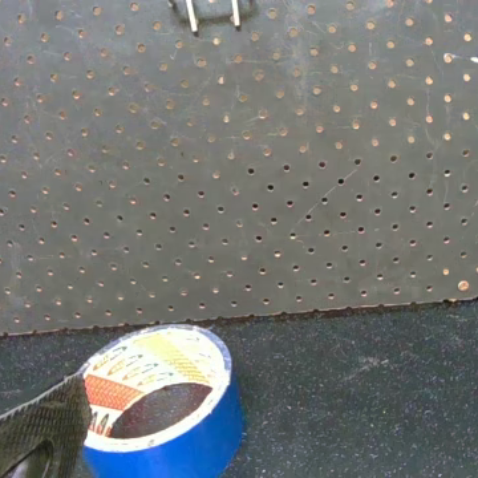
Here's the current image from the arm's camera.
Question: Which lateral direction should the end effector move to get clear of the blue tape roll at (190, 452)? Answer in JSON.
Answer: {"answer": "right"}

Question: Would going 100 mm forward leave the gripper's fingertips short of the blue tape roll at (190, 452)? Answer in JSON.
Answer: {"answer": false}

